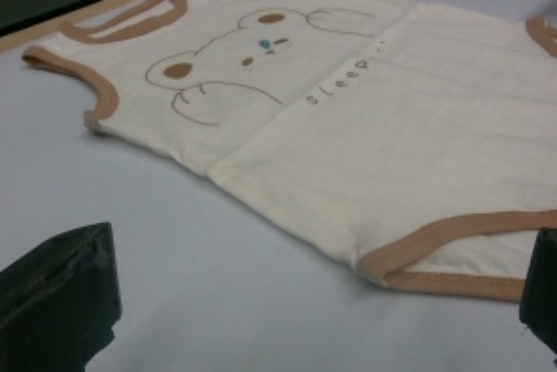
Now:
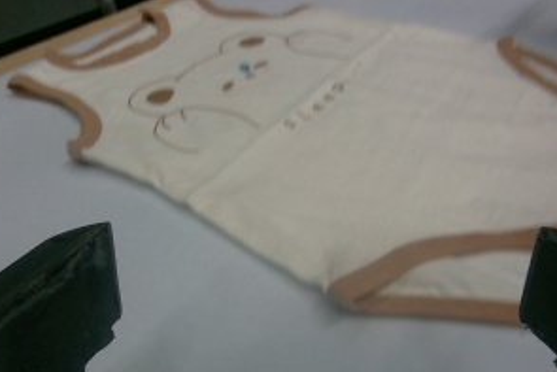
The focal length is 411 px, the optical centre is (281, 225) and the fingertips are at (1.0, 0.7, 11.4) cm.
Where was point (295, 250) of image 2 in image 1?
[321, 224]
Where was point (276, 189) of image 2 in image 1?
[299, 164]
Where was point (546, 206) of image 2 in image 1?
out of view
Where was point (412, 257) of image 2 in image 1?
[443, 235]
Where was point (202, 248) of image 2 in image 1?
[224, 221]
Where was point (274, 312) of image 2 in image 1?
[299, 287]
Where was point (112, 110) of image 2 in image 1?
[129, 83]
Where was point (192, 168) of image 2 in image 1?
[212, 141]
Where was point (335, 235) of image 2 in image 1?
[362, 210]
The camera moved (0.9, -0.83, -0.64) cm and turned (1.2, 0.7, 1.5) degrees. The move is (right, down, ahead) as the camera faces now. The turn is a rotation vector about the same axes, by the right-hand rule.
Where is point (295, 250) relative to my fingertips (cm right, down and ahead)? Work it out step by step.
In image 1: (321, 224)
Lens distortion: small
Corrected for the turn = (321, 224) rotated by (-1.2, -0.7, -1.5) degrees = (316, 232)
Shift in x = 316 − 295 = 21 px
Pixels from centre = 316 − 281 = 35 px
Depth = (focal length × move right − pixels from centre × move ahead) / shift = (411 × 0.9 − 35 × (-0.64)) / 21 = (369.9 − (-22.4)) / 21 = 392.3 / 21 = 18.7 cm
Right of the camera = (x − centre x) × depth / focal length = (295 − 281) × 18.7 / 411 = 0.6 cm
Down from the camera = (y − centre y) × depth / focal length = (250 − 225) × 18.7 / 411 = 1.1 cm
Offset = (right, down, depth) − fingertips = (0.6, 1.1, 18.7) − (1.0, 0.7, 11.4) = (-0.4, 0.4, 7.3) cm
If I closed now, would that point be between the fingertips? no
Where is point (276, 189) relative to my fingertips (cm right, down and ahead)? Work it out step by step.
In image 1: (299, 164)
Lens distortion: small
Corrected for the turn = (299, 164) rotated by (-1.2, -0.7, -1.5) degrees = (292, 172)
Shift in y = 172 − 189 = -17 px
Pixels from centre = 172 − 225 = -53 px
Depth = (focal length × move down − pixels from centre × move ahead) / shift = (411 × (-0.83) − (-53) × (-0.64)) / (-17) = (-341.13 − 33.92) / (-17) = -375.05 / (-17) = 22.1 cm
Right of the camera = (x − centre x) × depth / focal length = (276 − 281) × 22.1 / 411 = -0.3 cm
Down from the camera = (y − centre y) × depth / focal length = (189 − 225) × 22.1 / 411 = -1.9 cm
Offset = (right, down, depth) − fingertips = (-0.3, -1.9, 22.1) − (1.0, 0.7, 11.4) = (-1.3, -2.6, 10.7) cm
If I closed now, would that point be between the fingertips? no
